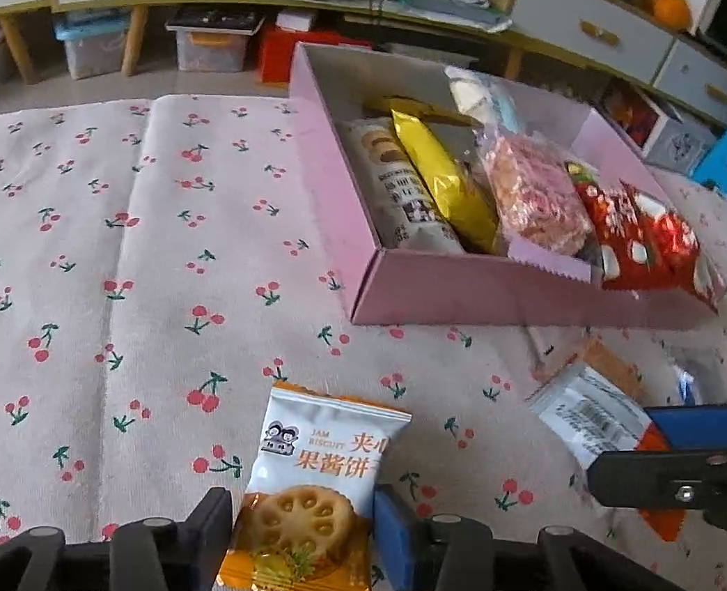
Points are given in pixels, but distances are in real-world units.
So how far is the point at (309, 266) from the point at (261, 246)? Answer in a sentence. The actual distance between the point at (309, 266) and the point at (261, 246) is close to 0.025 meters.
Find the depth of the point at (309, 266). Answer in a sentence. The point at (309, 266) lies at roughly 0.240 meters from the camera.
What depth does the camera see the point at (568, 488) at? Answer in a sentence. The point at (568, 488) appears at a camera distance of 0.197 meters.
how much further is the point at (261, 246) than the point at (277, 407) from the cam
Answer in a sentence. Relative to the point at (277, 407), the point at (261, 246) is further back by 0.089 meters.
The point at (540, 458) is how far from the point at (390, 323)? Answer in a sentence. Measured in 3D, the distance from the point at (390, 323) to the point at (540, 458) is 0.087 meters.
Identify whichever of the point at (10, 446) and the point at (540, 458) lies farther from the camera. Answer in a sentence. Comparing the point at (540, 458) and the point at (10, 446), the more distant object is the point at (540, 458).
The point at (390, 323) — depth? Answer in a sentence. Seen from the camera, the point at (390, 323) lies at a depth of 0.225 meters.
